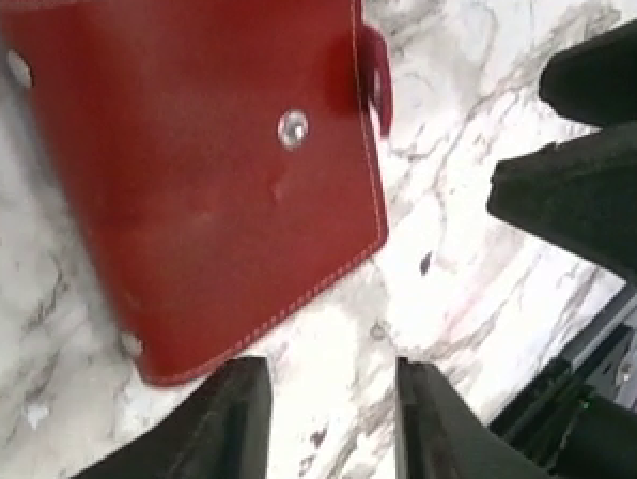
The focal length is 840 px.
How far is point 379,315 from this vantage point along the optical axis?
31.6 cm

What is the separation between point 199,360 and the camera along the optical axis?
8.20 inches

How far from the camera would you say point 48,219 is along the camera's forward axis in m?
0.186

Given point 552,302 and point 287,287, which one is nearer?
point 287,287

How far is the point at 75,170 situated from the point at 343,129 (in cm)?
6.7

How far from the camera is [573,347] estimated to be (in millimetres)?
539

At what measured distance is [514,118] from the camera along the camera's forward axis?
0.349 metres

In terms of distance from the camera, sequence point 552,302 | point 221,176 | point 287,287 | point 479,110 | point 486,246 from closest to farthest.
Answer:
point 221,176 < point 287,287 < point 479,110 < point 486,246 < point 552,302

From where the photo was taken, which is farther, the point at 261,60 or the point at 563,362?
the point at 563,362

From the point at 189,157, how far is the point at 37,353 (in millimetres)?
60

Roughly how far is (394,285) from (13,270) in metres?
0.164

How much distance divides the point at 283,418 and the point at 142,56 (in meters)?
0.159

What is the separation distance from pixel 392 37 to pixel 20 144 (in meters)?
0.129

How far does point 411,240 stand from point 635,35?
5.80 inches

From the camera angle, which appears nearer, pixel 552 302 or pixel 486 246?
pixel 486 246

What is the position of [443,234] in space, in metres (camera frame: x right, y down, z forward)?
(0.050, -0.002, 0.334)

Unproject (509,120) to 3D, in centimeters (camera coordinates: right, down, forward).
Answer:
(7.9, -4.9, 34.5)

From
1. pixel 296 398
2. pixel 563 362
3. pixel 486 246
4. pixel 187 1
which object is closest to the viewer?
pixel 187 1

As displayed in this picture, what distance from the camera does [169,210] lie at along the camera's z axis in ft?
0.602

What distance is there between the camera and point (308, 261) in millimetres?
220

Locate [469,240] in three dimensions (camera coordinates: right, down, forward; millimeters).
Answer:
(64, 1, 355)

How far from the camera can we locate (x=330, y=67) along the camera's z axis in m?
0.196

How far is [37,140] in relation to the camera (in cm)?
17.7
